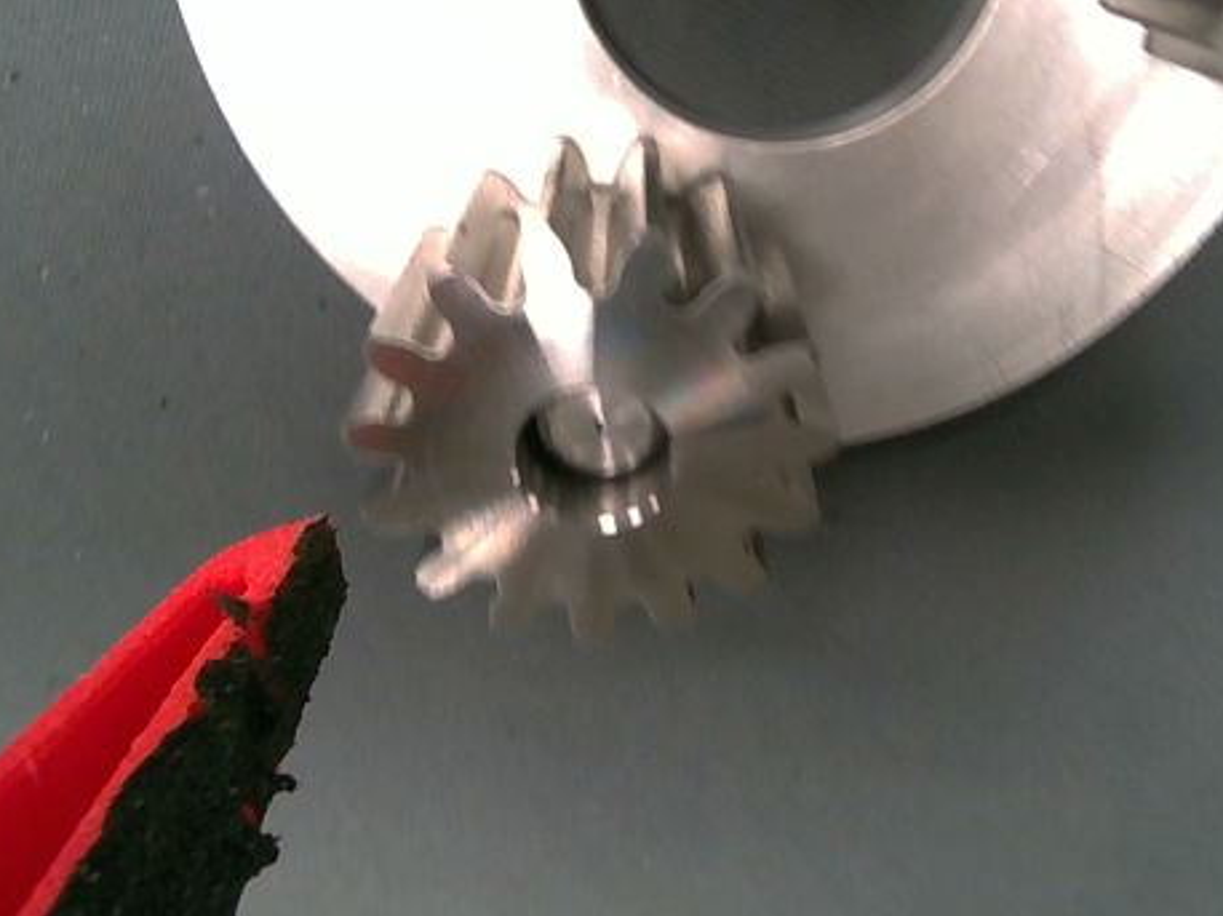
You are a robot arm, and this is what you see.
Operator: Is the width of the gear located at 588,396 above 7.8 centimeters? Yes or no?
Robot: No
